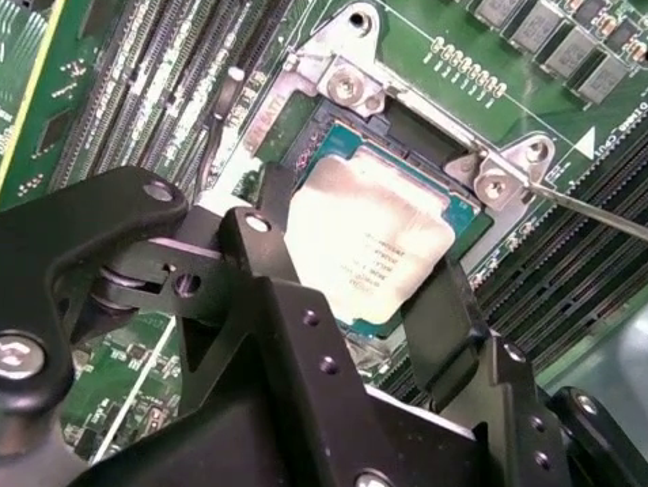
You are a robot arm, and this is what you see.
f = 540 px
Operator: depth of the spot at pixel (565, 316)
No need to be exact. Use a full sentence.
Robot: The depth of the spot at pixel (565, 316) is 17 cm.
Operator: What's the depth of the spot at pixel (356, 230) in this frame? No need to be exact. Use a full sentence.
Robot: Along the camera's viewing axis, the spot at pixel (356, 230) is 14 cm out.
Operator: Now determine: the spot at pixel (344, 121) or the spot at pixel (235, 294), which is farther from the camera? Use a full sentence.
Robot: Of the two, the spot at pixel (344, 121) and the spot at pixel (235, 294), the farther is the spot at pixel (344, 121).
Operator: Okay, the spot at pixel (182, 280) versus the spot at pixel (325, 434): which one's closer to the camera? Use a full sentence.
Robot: Looking at the spot at pixel (182, 280) and the spot at pixel (325, 434), the camera sits closer to the spot at pixel (325, 434).
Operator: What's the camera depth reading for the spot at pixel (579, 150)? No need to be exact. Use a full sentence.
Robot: The distance between the lens and the spot at pixel (579, 150) is 14 cm.
